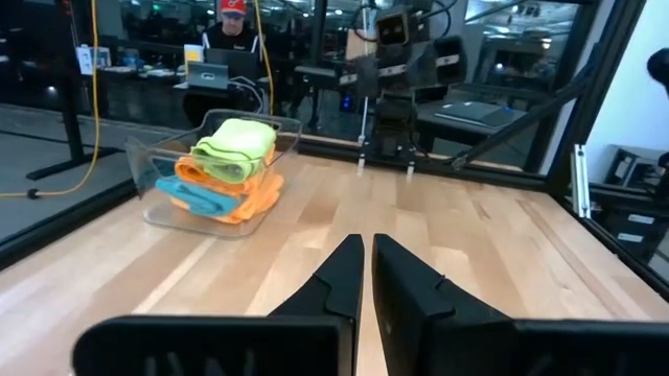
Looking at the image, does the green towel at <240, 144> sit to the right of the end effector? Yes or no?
No
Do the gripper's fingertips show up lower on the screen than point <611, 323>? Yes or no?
No
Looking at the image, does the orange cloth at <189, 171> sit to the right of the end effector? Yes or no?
No
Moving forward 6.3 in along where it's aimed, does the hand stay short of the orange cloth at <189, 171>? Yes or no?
Yes
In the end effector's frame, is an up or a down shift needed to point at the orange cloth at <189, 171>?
Down
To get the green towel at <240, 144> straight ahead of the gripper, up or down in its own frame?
Down
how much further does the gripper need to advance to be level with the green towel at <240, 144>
Roughly 32.8 cm
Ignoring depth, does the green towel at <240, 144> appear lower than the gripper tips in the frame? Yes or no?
No
